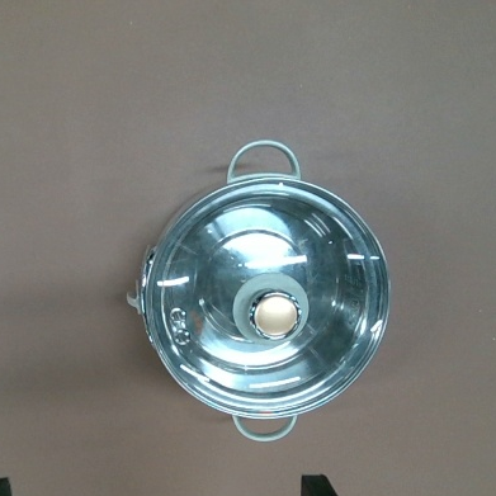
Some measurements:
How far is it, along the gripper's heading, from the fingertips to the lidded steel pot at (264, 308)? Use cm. About 27.5 cm along the axis.
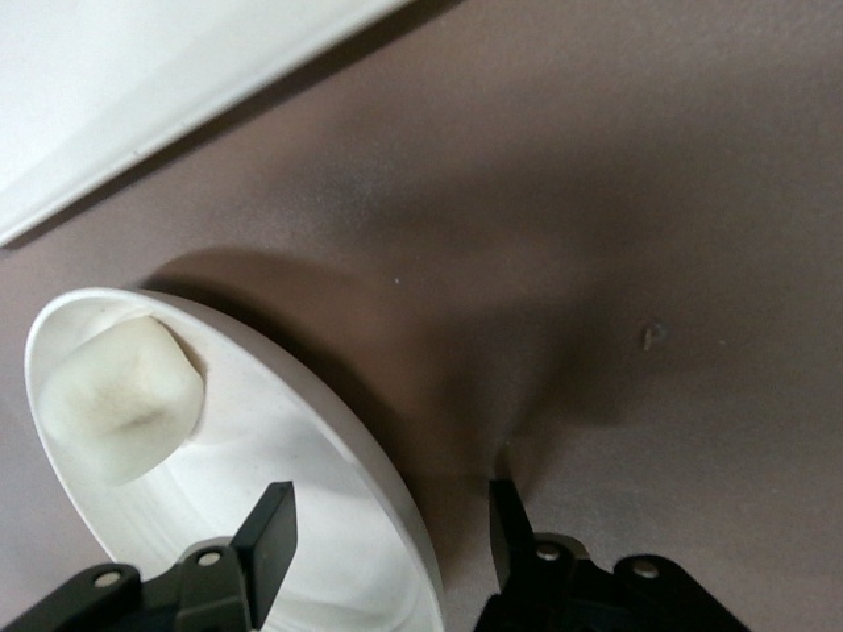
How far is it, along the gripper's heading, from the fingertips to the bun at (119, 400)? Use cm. About 2.4 cm along the axis.
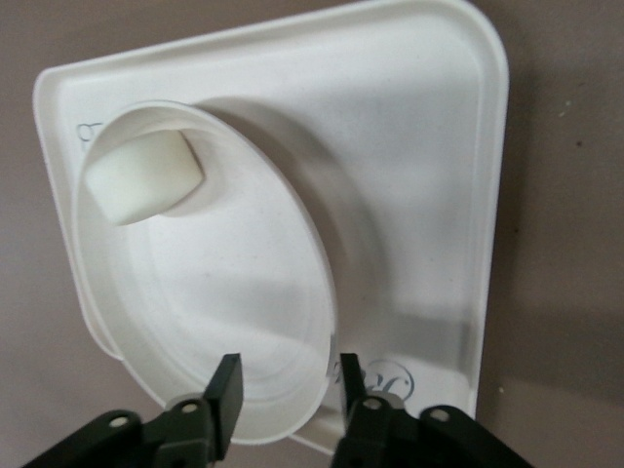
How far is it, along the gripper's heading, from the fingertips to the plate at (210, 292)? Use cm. About 8.4 cm along the axis.
